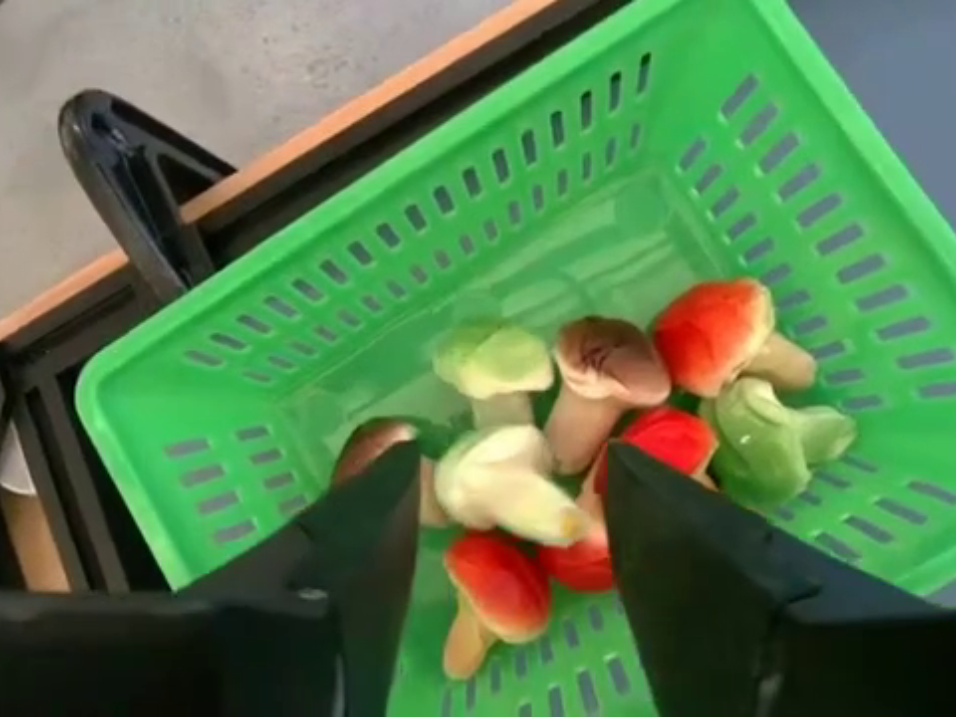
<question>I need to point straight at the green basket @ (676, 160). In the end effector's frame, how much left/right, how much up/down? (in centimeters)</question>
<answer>4.5 right and 4.9 up</answer>
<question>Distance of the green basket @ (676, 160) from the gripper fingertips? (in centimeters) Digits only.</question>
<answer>9.8</answer>
